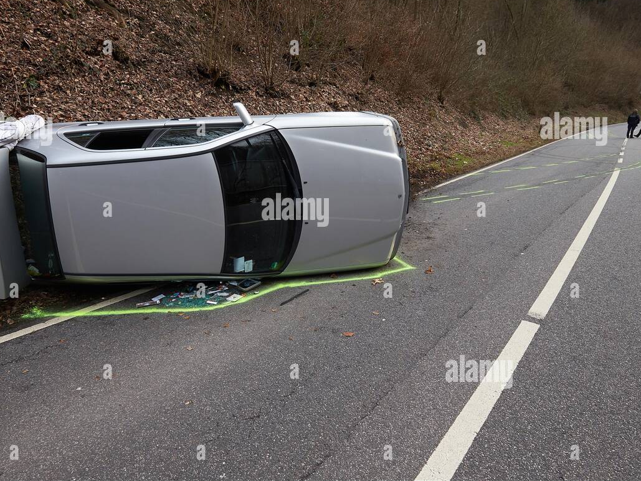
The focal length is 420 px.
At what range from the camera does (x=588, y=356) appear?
3.44 meters

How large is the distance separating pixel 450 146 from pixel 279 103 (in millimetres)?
6285

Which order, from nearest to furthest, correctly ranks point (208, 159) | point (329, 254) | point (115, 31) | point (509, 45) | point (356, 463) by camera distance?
point (356, 463) < point (208, 159) < point (329, 254) < point (115, 31) < point (509, 45)

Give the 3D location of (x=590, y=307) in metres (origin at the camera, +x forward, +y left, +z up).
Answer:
(4.22, -2.60, -0.65)

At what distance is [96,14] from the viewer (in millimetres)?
9054

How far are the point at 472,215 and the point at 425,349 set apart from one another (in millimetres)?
4281

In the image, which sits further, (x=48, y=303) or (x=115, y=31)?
(x=115, y=31)

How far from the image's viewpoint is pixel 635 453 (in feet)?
8.33

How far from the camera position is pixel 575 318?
4.02 metres

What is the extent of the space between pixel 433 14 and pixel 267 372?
67.7 ft

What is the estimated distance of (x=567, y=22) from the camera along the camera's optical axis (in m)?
34.2

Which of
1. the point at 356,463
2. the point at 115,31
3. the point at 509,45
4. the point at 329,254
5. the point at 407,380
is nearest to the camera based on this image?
the point at 356,463

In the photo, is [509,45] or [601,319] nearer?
[601,319]

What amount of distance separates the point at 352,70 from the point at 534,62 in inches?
798

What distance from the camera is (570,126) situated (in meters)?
32.0

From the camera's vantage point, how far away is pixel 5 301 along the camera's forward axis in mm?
3920

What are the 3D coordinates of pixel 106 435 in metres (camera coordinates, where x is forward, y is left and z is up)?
(2.50, 1.32, -1.20)

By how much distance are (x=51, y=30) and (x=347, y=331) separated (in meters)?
8.39

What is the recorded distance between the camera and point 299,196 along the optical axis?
423 centimetres

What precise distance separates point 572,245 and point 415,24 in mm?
15051

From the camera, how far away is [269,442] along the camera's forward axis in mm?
2491

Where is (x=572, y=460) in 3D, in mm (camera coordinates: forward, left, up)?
(2479, -1426, -1248)

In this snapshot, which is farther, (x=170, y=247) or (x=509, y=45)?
(x=509, y=45)
